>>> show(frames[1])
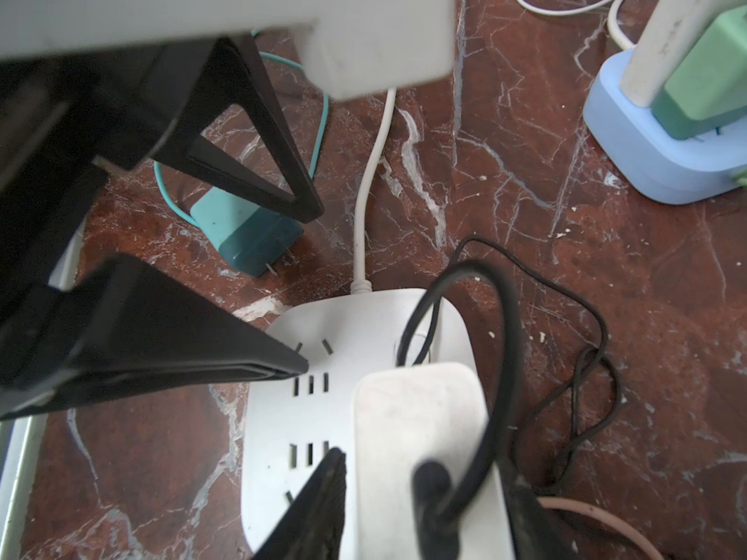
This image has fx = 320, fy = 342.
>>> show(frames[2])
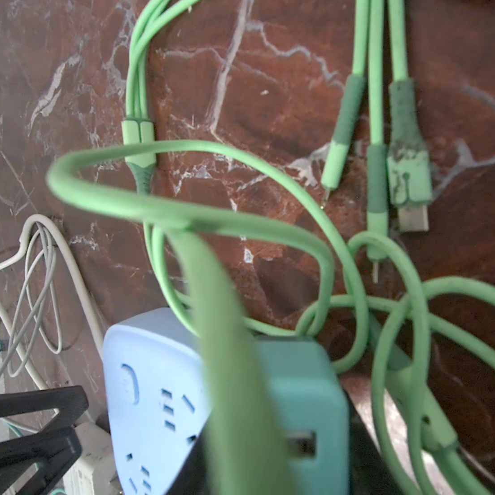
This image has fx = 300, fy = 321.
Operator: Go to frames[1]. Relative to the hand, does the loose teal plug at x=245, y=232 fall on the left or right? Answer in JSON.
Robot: {"answer": "left"}
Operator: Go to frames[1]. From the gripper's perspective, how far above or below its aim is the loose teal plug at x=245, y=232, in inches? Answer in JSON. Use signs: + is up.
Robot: {"up_in": 1.3}
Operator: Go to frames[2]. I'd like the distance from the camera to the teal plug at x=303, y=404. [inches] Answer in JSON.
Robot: {"answer_in": 2.5}
